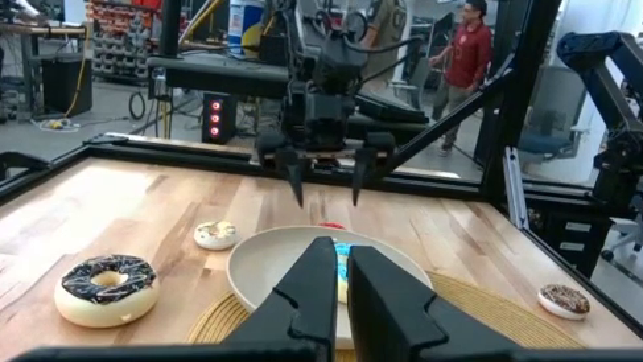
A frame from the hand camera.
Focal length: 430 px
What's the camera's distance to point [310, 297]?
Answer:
about 2.8 in
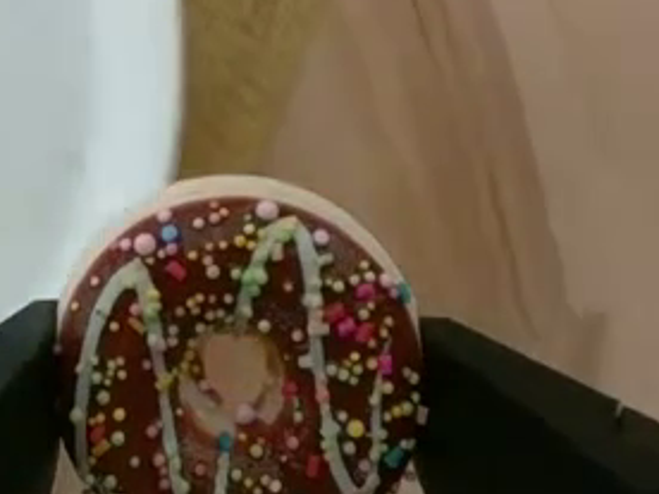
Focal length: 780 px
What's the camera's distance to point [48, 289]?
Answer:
about 4.9 in
